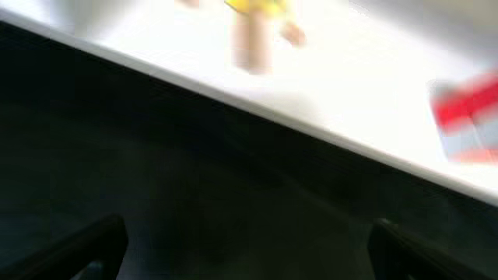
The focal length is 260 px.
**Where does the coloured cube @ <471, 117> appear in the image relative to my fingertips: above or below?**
Above

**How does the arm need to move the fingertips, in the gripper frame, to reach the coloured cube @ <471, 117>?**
Right by 15.7 centimetres, up by 0.4 centimetres, forward by 9.7 centimetres

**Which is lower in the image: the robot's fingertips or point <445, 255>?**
Point <445, 255>

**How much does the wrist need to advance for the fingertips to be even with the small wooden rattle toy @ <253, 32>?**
12.6 centimetres

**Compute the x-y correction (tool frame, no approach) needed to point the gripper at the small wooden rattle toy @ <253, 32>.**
Right by 0.1 centimetres, up by 5.7 centimetres

